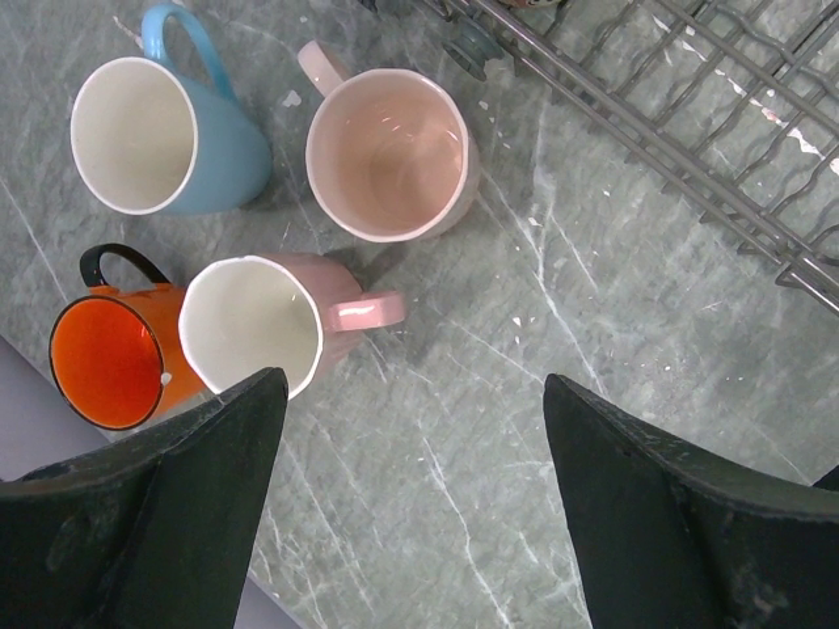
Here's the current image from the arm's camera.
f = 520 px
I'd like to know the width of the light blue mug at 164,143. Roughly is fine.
11 cm wide.
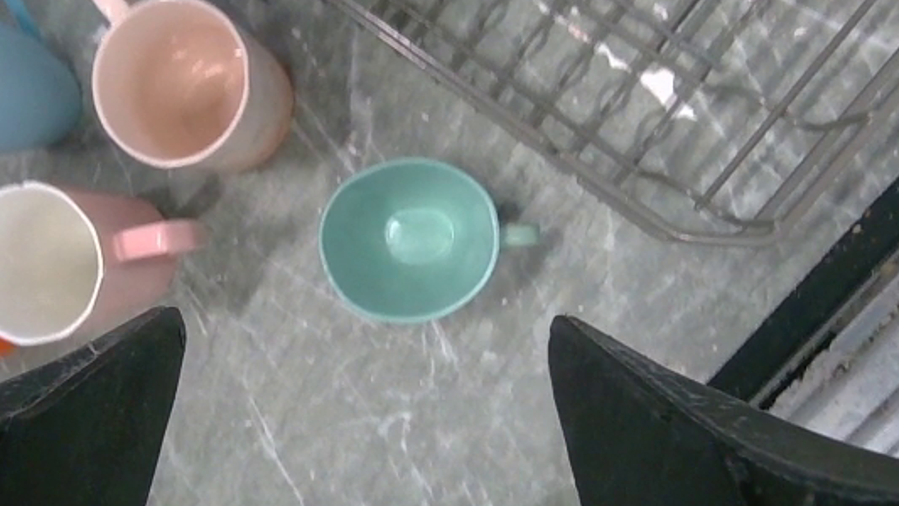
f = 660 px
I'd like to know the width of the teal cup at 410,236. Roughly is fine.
9 cm wide.
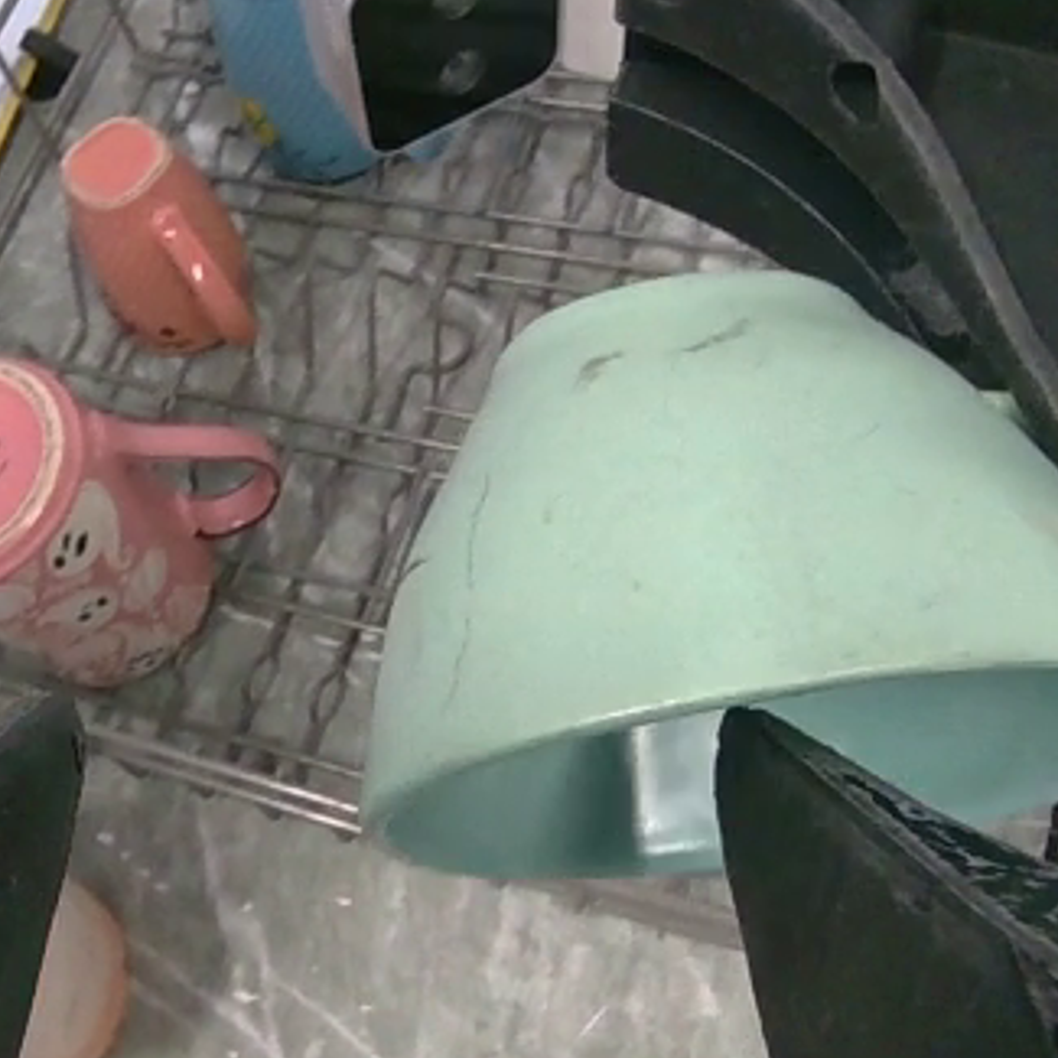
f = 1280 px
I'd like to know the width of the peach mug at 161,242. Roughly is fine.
6 cm wide.
